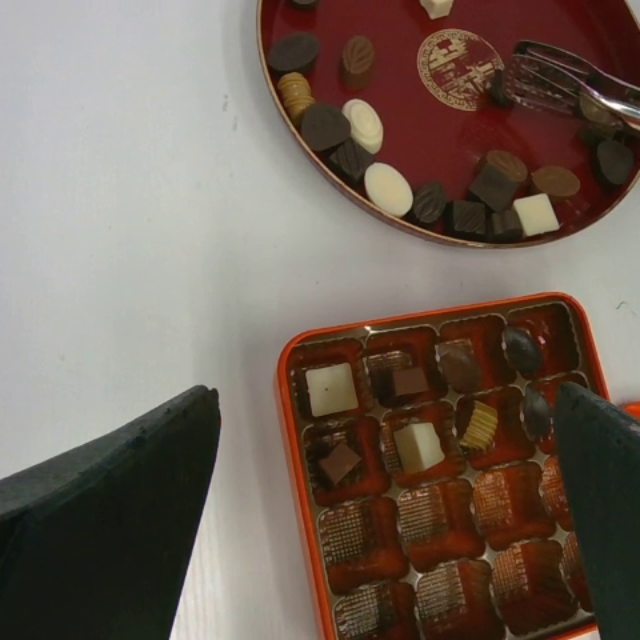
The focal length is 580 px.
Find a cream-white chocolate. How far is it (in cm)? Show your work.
Location: (360, 114)
Endpoints: (355, 99), (375, 153)
Size in the image = √((375 - 355)² + (153 - 99)²) = 58 px
True size ≈ 3.8 cm
Distance = focal length × true size / size in the image = 580 × 3.8 / 58 = 38.0 cm
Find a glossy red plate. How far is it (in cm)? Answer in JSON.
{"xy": [439, 56], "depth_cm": 42.8}
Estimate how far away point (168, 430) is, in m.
0.113
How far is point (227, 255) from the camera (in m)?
0.357
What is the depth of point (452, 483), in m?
0.335
